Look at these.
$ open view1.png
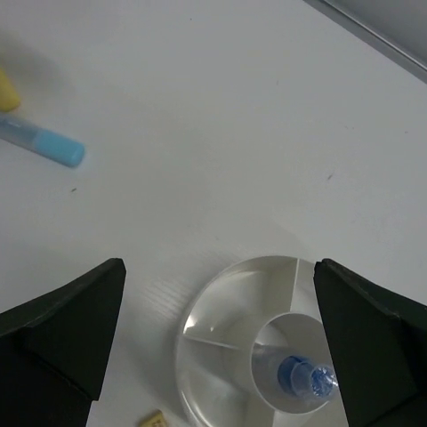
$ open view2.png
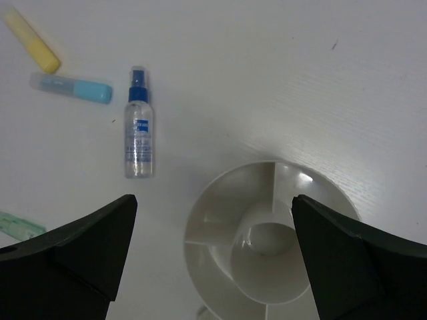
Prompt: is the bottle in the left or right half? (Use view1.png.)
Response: Right

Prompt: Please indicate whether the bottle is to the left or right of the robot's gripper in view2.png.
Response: Left

